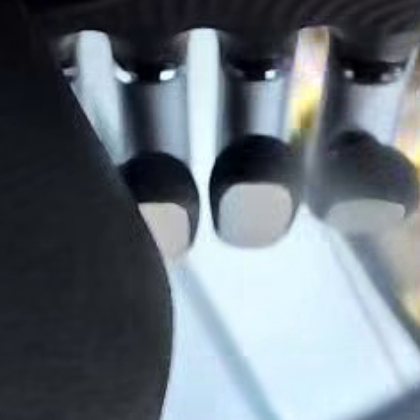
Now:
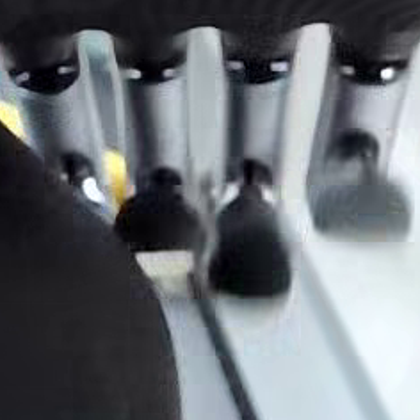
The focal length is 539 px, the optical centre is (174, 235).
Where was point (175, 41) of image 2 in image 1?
on the gripper
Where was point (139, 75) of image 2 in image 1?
on the gripper
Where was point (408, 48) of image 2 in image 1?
on the gripper
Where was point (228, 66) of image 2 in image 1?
on the gripper
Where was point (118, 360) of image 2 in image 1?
on the gripper
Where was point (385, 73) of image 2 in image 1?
on the gripper
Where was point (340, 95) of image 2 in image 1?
on the gripper
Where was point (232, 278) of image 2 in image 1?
moved
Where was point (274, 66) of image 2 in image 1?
on the gripper
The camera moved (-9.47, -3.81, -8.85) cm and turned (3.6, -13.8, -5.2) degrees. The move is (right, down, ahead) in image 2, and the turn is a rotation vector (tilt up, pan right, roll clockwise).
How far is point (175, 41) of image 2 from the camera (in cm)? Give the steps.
In image 1: it moves with the camera, so can't triangulate
Depth by eye ≈ 11.1 cm
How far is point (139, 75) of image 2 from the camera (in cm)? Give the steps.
In image 1: it moves with the camera, so can't triangulate
Depth by eye ≈ 11.4 cm
